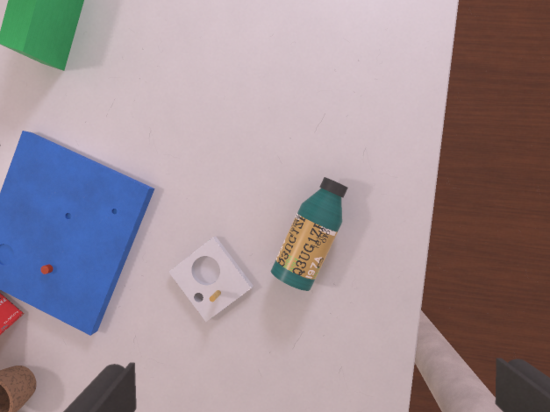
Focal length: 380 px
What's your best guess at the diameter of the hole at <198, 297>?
about 1.2 cm
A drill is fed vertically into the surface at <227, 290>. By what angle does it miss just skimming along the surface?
about 90°
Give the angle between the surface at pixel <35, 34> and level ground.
about 90°
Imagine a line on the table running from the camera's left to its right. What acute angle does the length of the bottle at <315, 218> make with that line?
about 66°
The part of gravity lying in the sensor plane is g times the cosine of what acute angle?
about 83°
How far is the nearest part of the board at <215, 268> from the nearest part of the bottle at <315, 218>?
about 3.7 cm
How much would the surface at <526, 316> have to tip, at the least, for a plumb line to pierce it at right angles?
about 0°
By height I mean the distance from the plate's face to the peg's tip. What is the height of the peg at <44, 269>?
about 0.8 cm
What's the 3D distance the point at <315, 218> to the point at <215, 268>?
about 15.2 cm
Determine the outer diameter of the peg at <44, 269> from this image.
about 1.1 cm
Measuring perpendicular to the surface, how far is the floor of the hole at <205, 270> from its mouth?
about 1.0 cm
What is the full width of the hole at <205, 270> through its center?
about 3.7 cm
